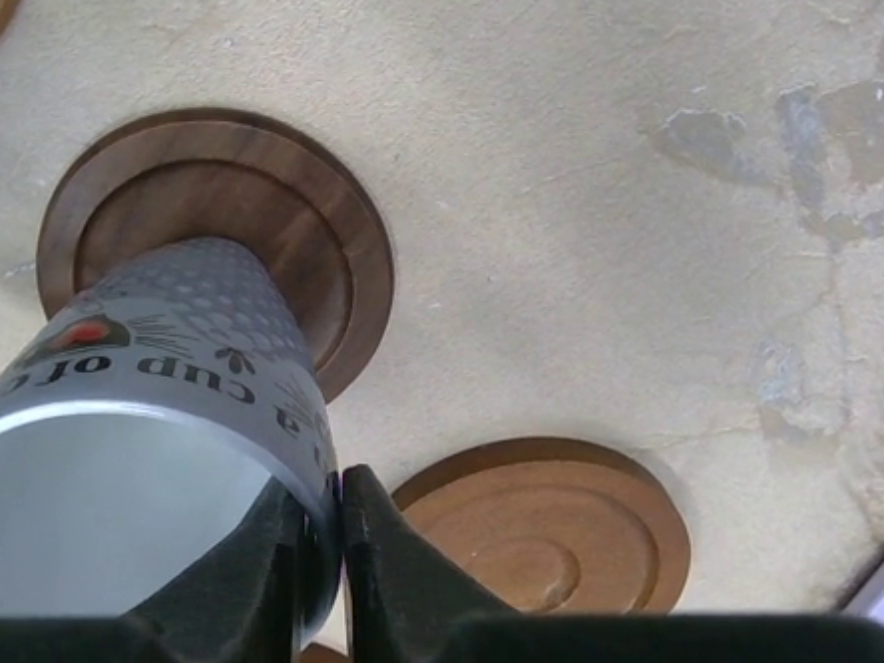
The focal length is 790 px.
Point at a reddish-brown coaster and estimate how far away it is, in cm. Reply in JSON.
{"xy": [200, 174], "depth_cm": 18.2}
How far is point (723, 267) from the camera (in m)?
0.205
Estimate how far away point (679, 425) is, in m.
0.234
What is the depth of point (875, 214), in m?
0.198
